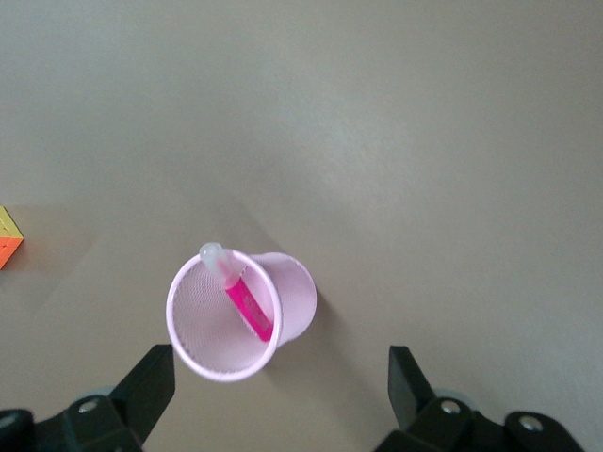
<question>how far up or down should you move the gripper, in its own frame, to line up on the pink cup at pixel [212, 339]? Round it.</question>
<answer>Down: 3 centimeters.</answer>
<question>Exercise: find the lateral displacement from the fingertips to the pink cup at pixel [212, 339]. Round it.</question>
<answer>Left: 6 centimeters.</answer>
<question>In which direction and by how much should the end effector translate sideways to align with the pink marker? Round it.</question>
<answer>Left: 5 centimeters.</answer>
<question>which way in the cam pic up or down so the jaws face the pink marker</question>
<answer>Up.</answer>
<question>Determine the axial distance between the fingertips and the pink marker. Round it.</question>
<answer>8 centimeters.</answer>
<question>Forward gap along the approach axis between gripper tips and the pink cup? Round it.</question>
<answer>12 centimeters.</answer>
